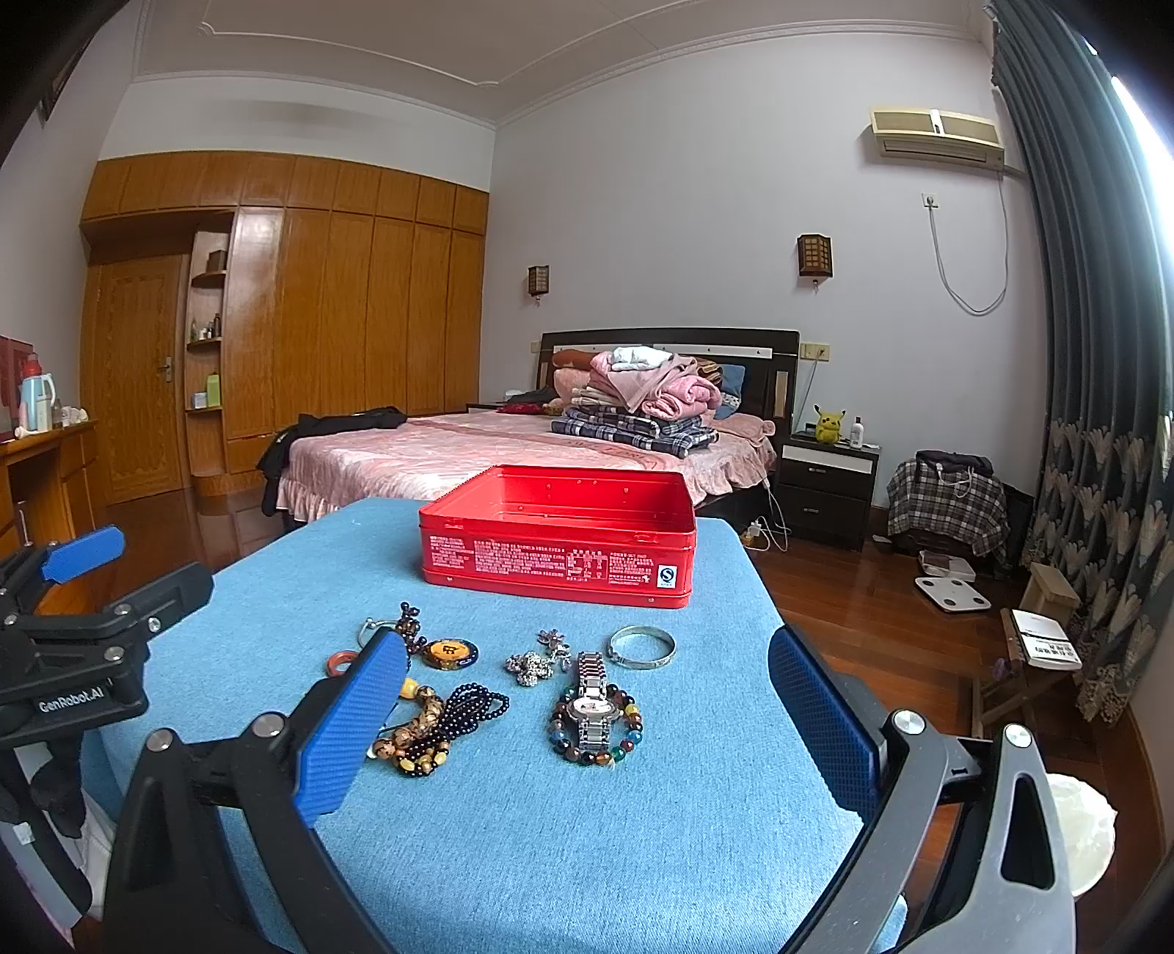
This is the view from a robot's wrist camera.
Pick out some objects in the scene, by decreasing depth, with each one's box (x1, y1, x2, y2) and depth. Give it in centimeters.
1. yellow plush toy: [814, 405, 846, 444]; 187.7 cm
2. black nightstand: [775, 434, 880, 550]; 187.2 cm
3. white bathroom scale: [915, 576, 991, 613]; 130.6 cm
4. bed: [277, 328, 798, 523]; 120.0 cm
5. red metal box: [420, 465, 696, 608]; 35.2 cm
6. silver charm jewelry: [537, 629, 571, 672]; 29.7 cm
7. silver charm jewelry: [504, 651, 554, 687]; 26.3 cm
8. silver wristwatch: [566, 652, 621, 751]; 22.5 cm
9. colorful bead bracelet: [549, 684, 643, 766]; 21.5 cm
10. brown bead bracelet: [371, 685, 448, 777]; 18.8 cm

